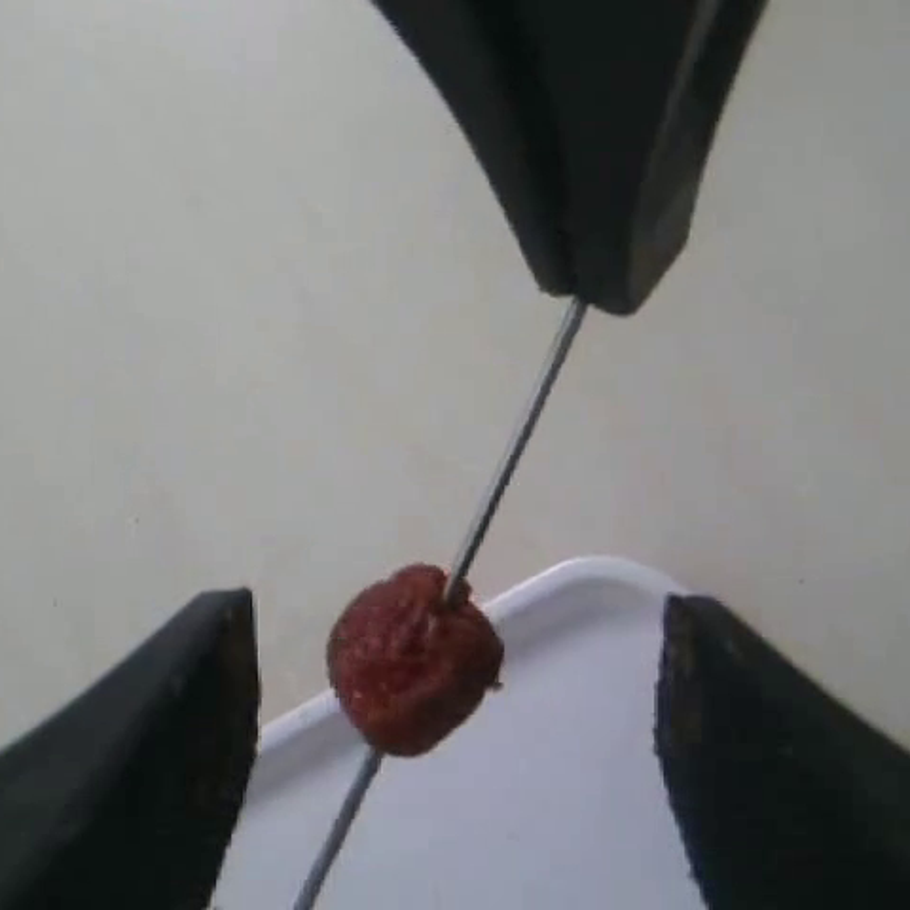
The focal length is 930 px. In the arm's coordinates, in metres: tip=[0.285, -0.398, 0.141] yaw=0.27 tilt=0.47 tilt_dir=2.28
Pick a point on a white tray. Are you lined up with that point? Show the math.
White tray: pixel (537, 806)
Where the gripper would land: (573, 558)
Error right in the picture ≈ -0.011 m
Error up in the picture ≈ -0.072 m
Picture right, in the arm's axes = (cos(yaw), sin(yaw)) = (cos(0.27), sin(0.27)) = (0.964, 0.267)
Picture up, in the arm's axes = (-sin(yaw), cos(yaw)) = (-0.267, 0.964)
Move = error right × picture right + error up × picture up = -0.011 × (0.964, 0.267) + (-0.072) × (-0.267, 0.964) = (0.009, -0.072) m
Goal = tip + move = (0.285, -0.398) + (0.009, -0.072) = (0.294, -0.470) m
Length of the move = √(0.009² + (-0.072)²) = 0.073 m
Lined up (within 0.02 m)? 0.073 ≥ 0.02, so no
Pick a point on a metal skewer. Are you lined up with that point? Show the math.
Metal skewer: pixel (351, 806)
Where the gripper would land: (573, 558)
Error right in the picture ≈ -0.066 m
Error up in the picture ≈ -0.074 m
Picture right, in the arm's axes = (cos(yaw), sin(yaw)) = (cos(0.27), sin(0.27)) = (0.964, 0.267)
Picture up, in the arm's axes = (-sin(yaw), cos(yaw)) = (-0.267, 0.964)
Move = error right × picture right + error up × picture up = -0.066 × (0.964, 0.267) + (-0.074) × (-0.267, 0.964) = (-0.044, -0.089) m
Goal = tip + move = (0.285, -0.398) + (-0.044, -0.089) = (0.241, -0.487) m
Length of the move = √((-0.044)² + (-0.089)²) = 0.099 m
Lined up (within 0.02 m)? 0.099 ≥ 0.02, so no
